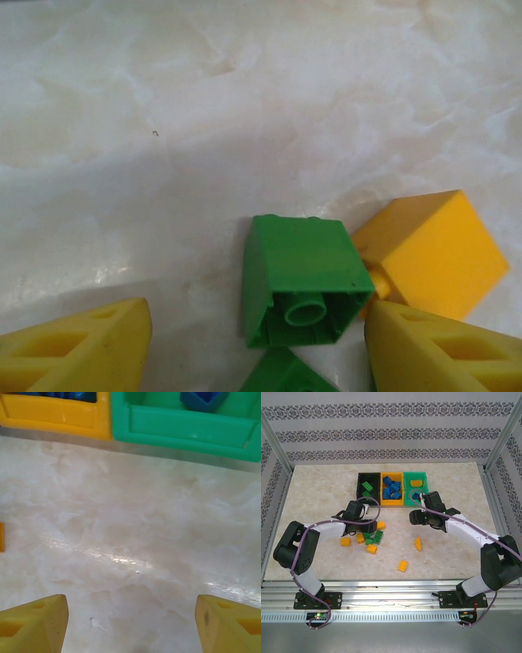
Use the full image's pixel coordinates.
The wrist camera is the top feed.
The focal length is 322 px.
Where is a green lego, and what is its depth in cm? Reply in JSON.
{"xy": [303, 273], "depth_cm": 8.9}
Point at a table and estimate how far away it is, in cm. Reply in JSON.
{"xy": [164, 122], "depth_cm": 11.1}
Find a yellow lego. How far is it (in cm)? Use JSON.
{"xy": [432, 249], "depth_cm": 9.6}
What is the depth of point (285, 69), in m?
0.125
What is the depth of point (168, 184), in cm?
10.9
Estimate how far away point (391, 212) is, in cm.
12.1
